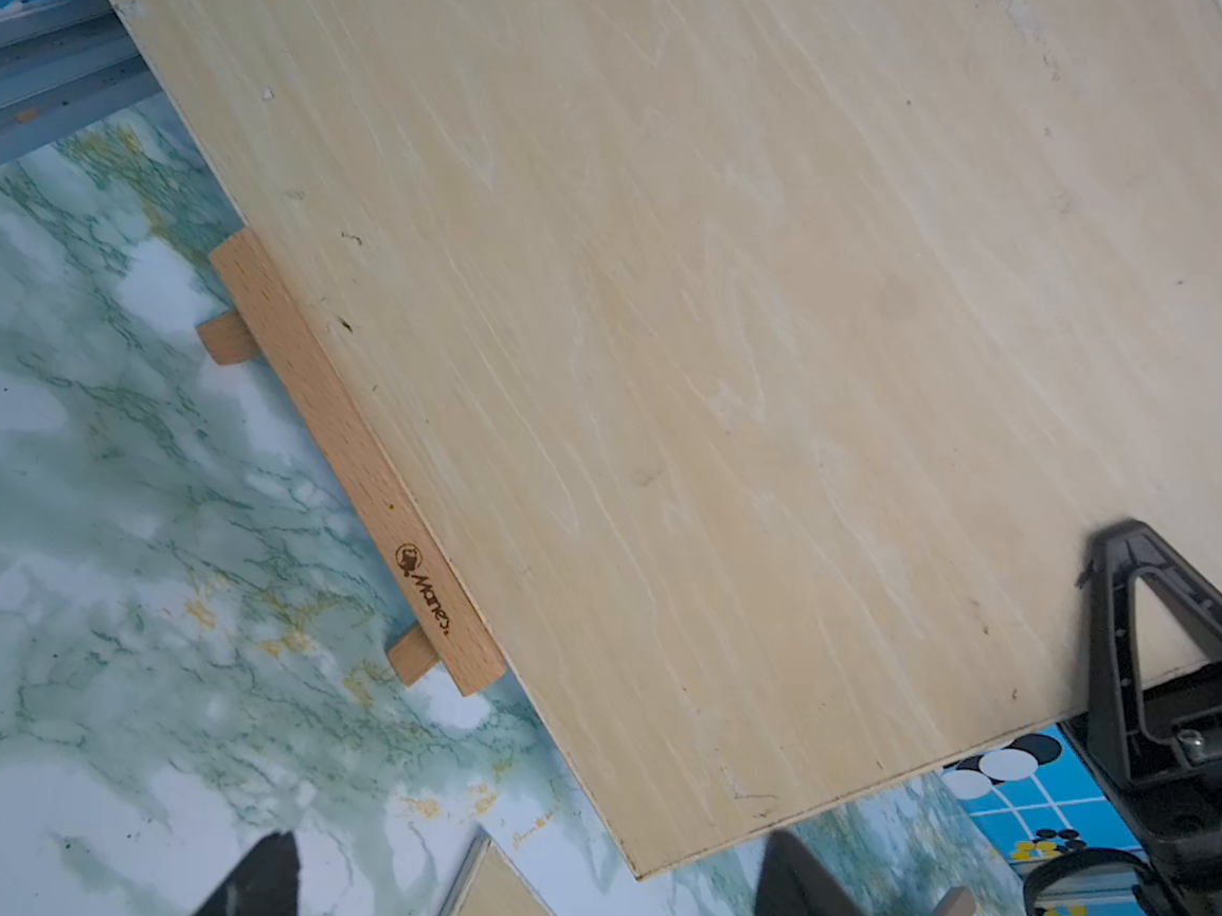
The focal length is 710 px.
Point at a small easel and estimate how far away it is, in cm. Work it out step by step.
Location: (343, 453)
Endpoints: (211, 254), (467, 694)
Size in the image = √((467 − 211)² + (694 − 254)²) = 509 px
Real size ≈ 20.2 cm
Depth = focal length × real size / size in the image = 710 × 20.2 / 509 = 28.2 cm
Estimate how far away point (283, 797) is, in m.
0.264
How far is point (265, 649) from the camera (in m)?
0.281
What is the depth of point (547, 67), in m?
0.239
